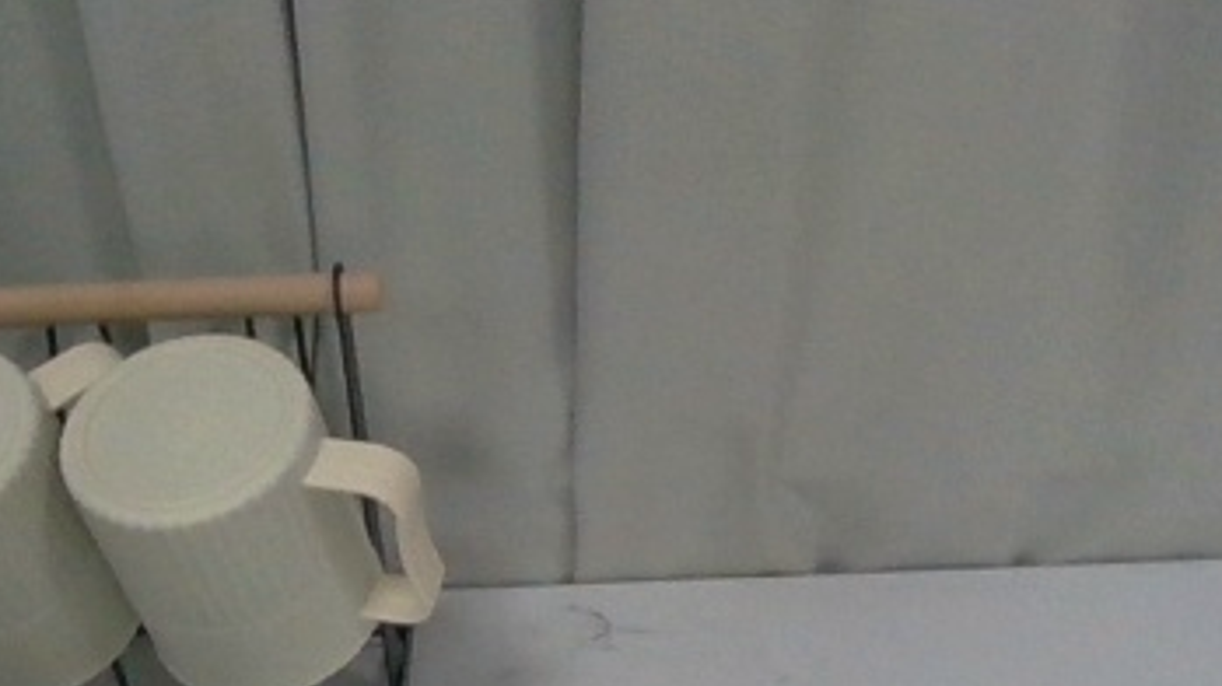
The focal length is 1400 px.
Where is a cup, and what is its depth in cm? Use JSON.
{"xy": [218, 498], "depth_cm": 39.5}
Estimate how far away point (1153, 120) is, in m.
0.50
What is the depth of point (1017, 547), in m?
0.62
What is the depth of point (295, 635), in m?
0.45
